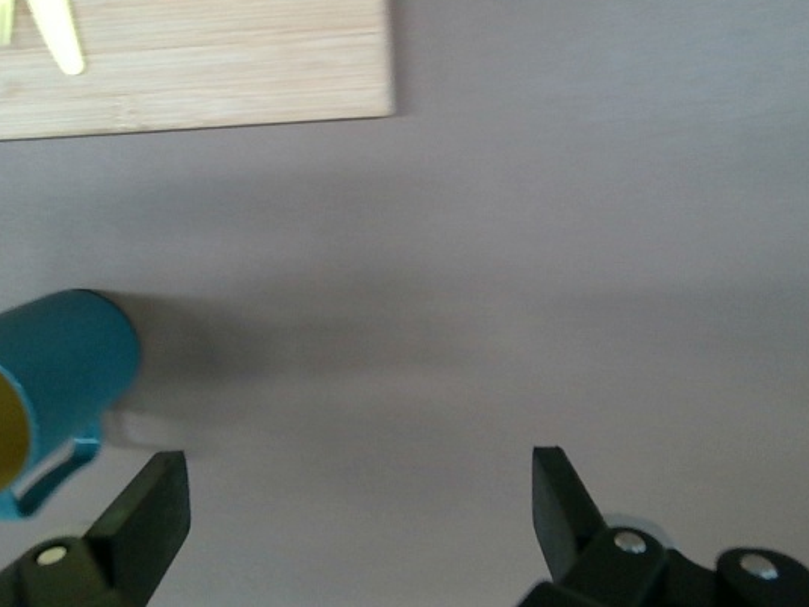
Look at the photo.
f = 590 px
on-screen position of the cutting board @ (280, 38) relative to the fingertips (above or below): above
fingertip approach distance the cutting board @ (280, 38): 15.2 cm
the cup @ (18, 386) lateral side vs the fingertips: left
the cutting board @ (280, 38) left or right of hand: left
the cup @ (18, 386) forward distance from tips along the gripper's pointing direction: 9.7 cm
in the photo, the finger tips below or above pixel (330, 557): above
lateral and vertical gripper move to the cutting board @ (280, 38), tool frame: left: 4.9 cm, then up: 14.9 cm
